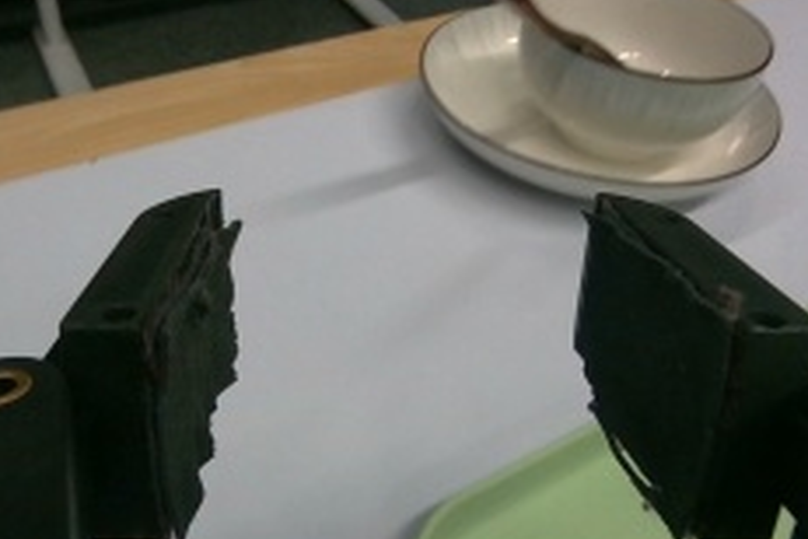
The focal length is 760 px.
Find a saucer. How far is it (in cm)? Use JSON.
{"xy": [477, 82], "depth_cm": 42.4}
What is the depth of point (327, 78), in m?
0.482
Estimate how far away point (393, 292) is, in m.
0.314
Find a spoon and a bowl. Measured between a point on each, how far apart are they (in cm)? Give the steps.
Spoon: at (578, 43), depth ~ 33.7 cm
Bowl: at (631, 106), depth ~ 32.8 cm
Difference in the image plane ~ 3.5 cm
Depth difference = 33.7 - 32.8 = 0.9 cm
Straight-line distance = sqrt(difference in the image plane**2 + depth difference**2) = sqrt(3.5**2 + 0.9**2) = 3.6 cm
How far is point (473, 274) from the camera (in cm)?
32.3
